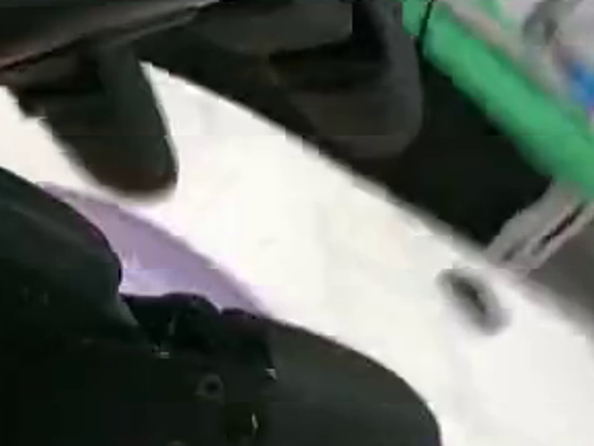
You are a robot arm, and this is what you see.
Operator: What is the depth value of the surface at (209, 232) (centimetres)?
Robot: Maybe 44 centimetres.
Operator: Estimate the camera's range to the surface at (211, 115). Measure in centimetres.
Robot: 56 centimetres.
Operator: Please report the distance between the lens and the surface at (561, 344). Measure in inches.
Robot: 27 inches or so.
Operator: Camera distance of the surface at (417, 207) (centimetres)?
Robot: Looks like 91 centimetres.
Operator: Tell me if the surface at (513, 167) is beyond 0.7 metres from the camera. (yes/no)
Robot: Yes.
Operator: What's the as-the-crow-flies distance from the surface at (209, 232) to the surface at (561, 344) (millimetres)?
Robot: Just about 363 millimetres.
